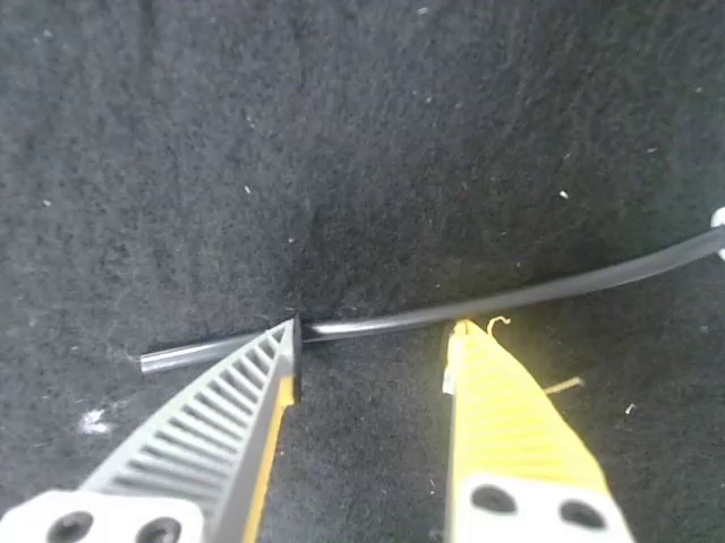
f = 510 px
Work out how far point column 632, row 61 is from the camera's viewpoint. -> The range from the camera to point column 632, row 61 is 10.0 cm.
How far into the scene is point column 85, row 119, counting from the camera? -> The distance from the camera to point column 85, row 119 is 10.0 cm.
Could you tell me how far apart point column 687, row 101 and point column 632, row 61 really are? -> The 3D distance between point column 687, row 101 and point column 632, row 61 comes to 1.5 cm.
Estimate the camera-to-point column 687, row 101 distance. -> Point column 687, row 101 is at a depth of 10.3 cm.
